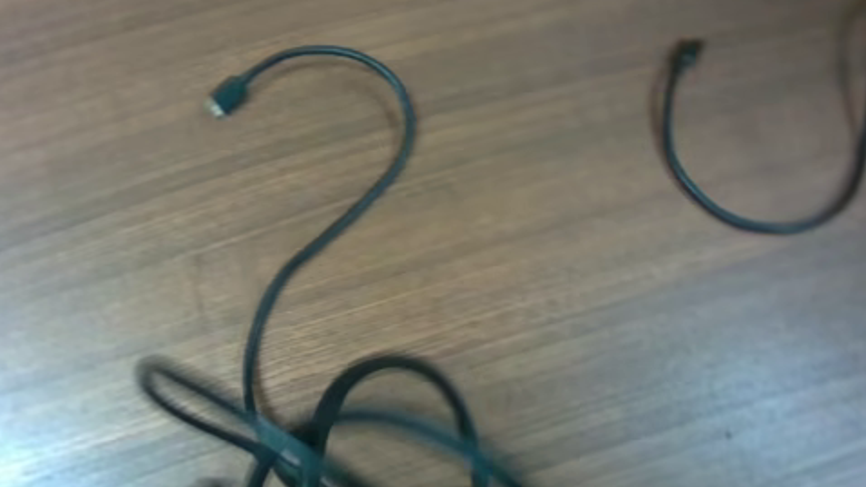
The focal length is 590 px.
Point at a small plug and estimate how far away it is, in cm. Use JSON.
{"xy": [229, 95], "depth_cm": 39.1}
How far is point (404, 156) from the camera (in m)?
0.380
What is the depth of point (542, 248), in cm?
36.0
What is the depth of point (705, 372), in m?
0.334
